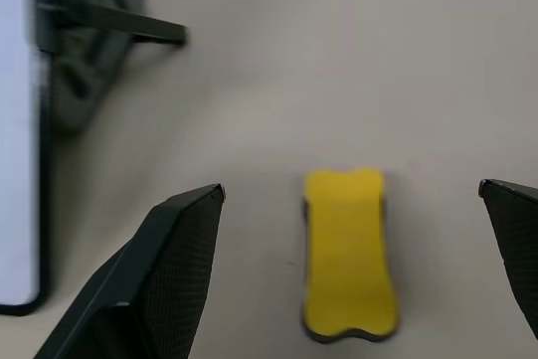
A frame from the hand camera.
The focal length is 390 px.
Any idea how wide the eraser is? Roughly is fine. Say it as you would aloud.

Thirty millimetres

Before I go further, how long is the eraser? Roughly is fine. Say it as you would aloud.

Sixty-four millimetres

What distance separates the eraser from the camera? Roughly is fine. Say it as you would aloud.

One hundred fifty-two millimetres

